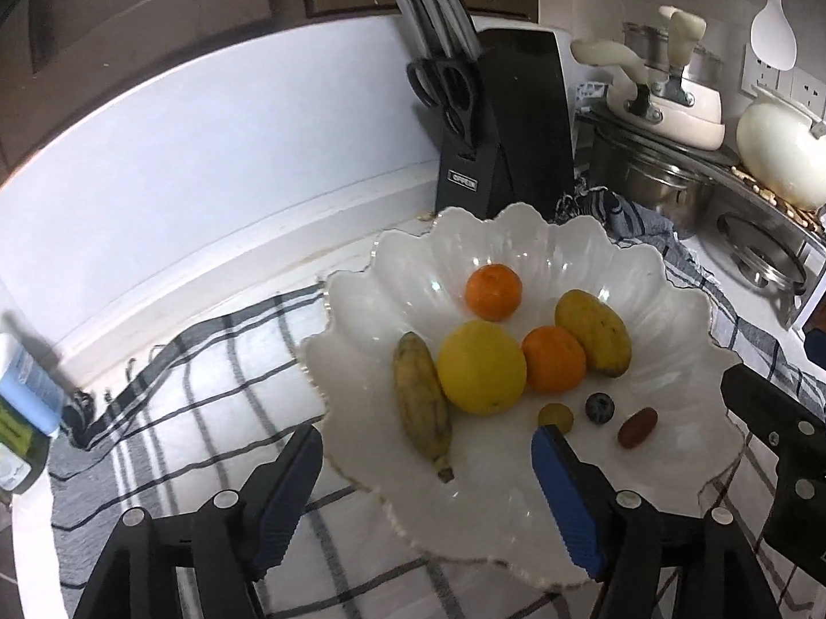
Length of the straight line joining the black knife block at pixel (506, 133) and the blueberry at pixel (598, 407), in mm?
243 mm
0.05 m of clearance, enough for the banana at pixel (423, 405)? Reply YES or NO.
YES
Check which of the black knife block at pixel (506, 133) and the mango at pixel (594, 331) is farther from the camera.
The black knife block
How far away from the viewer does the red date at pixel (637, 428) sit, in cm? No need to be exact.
19 cm
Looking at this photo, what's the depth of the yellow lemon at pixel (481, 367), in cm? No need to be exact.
20 cm
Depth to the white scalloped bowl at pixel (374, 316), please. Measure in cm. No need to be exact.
25 cm
